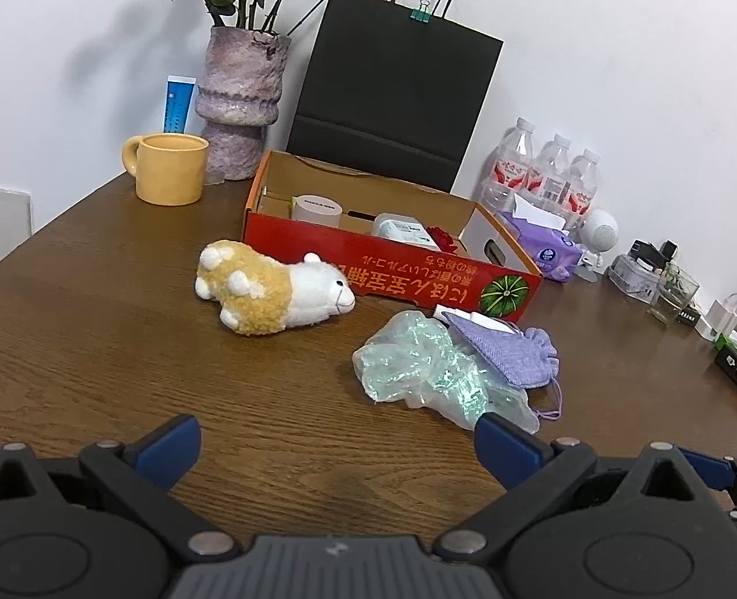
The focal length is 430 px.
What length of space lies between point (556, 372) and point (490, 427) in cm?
31.4

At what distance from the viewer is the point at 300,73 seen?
641mm

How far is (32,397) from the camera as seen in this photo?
21.8 centimetres

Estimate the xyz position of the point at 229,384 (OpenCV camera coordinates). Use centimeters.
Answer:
(-9.9, 6.1, 29.4)

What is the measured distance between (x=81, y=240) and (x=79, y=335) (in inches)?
6.44

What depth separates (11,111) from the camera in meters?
0.621

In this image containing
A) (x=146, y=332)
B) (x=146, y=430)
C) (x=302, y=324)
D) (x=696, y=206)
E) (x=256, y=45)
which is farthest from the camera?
(x=696, y=206)

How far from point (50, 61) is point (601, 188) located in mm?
1125

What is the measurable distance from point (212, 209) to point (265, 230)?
0.184 metres

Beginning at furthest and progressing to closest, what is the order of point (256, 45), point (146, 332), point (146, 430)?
point (256, 45), point (146, 332), point (146, 430)

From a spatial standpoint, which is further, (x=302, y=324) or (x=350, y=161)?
(x=350, y=161)

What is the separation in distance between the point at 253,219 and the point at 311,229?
5.5 centimetres

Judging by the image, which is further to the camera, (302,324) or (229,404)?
(302,324)

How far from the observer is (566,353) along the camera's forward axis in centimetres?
48.5

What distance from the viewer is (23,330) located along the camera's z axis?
26.0 cm

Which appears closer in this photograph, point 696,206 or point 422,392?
point 422,392

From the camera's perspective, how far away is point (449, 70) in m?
0.540

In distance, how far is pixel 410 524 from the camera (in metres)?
0.240

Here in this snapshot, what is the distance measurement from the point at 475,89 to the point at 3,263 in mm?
623

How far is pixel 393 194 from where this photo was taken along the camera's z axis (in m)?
0.620

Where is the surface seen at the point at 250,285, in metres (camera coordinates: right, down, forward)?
(-0.087, -0.011, 0.313)

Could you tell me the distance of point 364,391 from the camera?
33.1 cm

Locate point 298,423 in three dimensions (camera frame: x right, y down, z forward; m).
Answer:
(-0.047, 0.085, 0.284)
